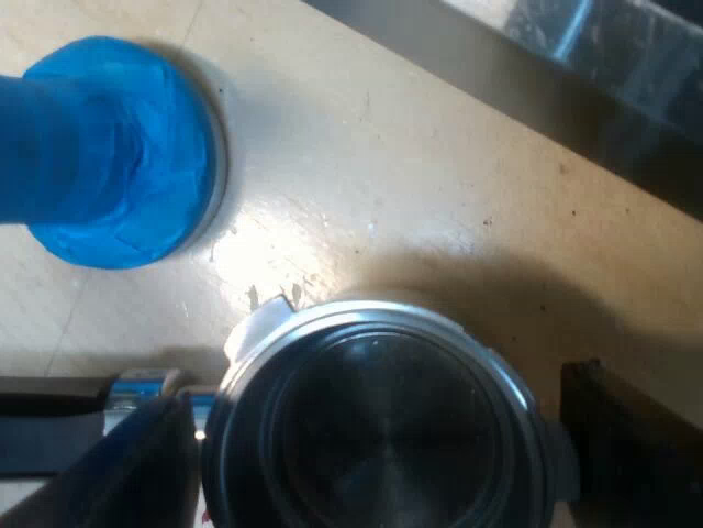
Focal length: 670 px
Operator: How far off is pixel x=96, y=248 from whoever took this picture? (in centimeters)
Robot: I'd estimate 14.6 centimeters.
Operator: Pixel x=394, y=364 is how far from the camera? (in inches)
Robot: The depth is 4.9 inches.
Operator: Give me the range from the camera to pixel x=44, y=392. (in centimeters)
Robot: The camera is 14.8 centimeters from pixel x=44, y=392.
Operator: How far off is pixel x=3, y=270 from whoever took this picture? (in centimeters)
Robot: Its depth is about 17.0 centimeters.
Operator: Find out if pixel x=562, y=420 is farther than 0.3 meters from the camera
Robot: No
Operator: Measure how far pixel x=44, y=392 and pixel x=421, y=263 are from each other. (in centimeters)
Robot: The distance is about 8.7 centimeters.
